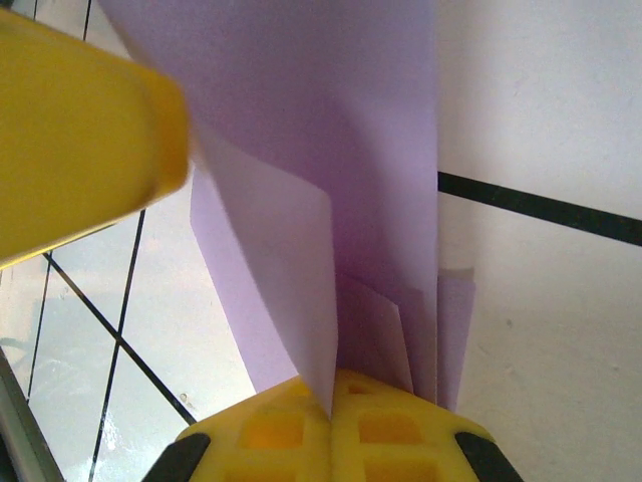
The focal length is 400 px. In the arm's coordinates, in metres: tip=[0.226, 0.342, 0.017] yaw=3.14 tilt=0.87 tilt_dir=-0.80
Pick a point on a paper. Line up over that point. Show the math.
Paper: pixel (319, 89)
Spot straight below the gripper: (344, 386)
Gap right in the picture ≈ 0.006 m (as if seen from straight overhead; perspective puts the point's pixel left of the landing spot)
Gap up in the picture ≈ 0.069 m
Picture right, in the arm's axes = (cos(yaw), sin(yaw)) = (cos(3.14), sin(3.14)) = (-1.000, 0.002)
Picture up, in the arm's axes = (-sin(yaw), cos(yaw)) = (-0.002, -1.000)
Move = gap right * picture right + gap up * picture up = 0.006 * (-1.000, 0.002) + 0.069 * (-0.002, -1.000) = (-0.006, -0.069) m
Goal = tip + move = (0.226, 0.342) + (-0.006, -0.069) = (0.220, 0.273) m
Length of the move = sqrt((-0.006)^2 + (-0.069)^2) = 0.069 m
Lined up before moving (within 0.02 m)? 0.069 >= 0.02, so no
